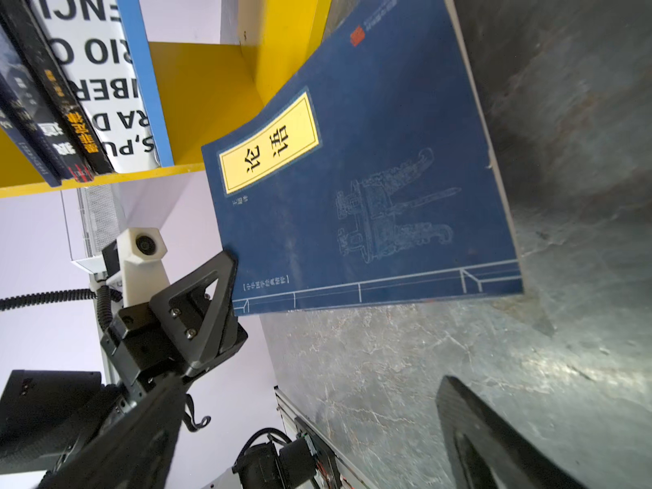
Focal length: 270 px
### Checking: how far is the spot at (x=218, y=179) from the white large-lettered book at (x=98, y=75)? Measure in centimeters. Just the number.
10.0

### whether the white large-lettered book at (x=98, y=75) is farther from the viewer than the spot at (x=400, y=175)
Yes or no?
yes

### which one is more distant the spot at (x=381, y=330) or the spot at (x=454, y=342)
spot at (x=381, y=330)

### Compare the depth of the spot at (x=218, y=179) and the spot at (x=357, y=216). Which is farther?
spot at (x=218, y=179)

